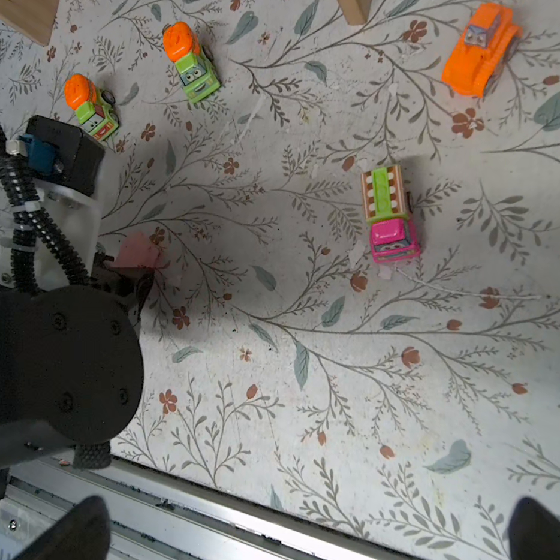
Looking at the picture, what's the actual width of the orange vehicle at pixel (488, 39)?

roughly 2.7 centimetres

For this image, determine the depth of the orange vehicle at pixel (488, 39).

roughly 22.9 centimetres

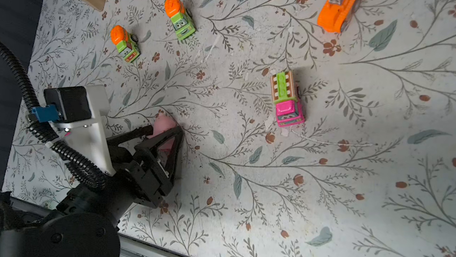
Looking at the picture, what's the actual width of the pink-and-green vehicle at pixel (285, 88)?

roughly 2.7 centimetres

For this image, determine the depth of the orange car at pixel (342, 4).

roughly 24.5 centimetres

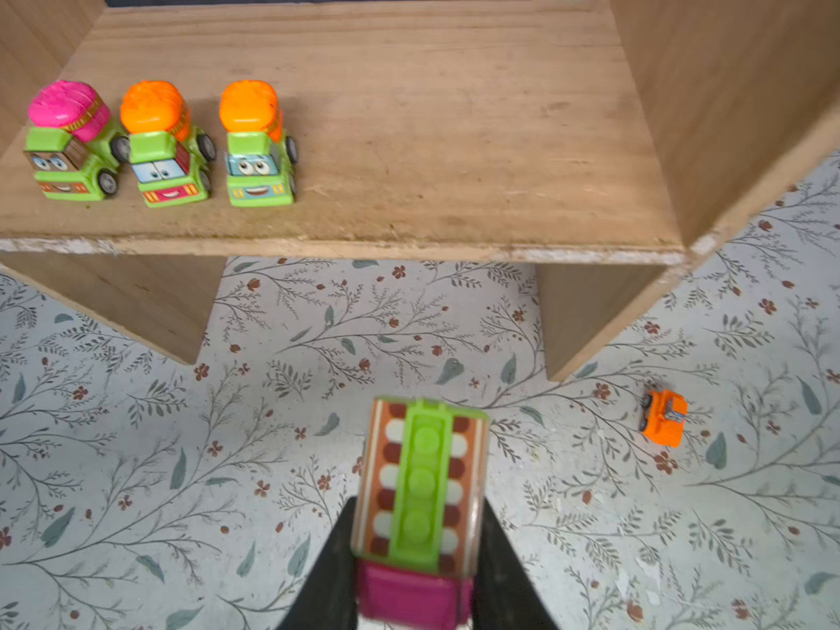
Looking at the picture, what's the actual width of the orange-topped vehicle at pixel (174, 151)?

roughly 3.8 centimetres

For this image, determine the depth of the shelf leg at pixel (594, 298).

roughly 25.2 centimetres

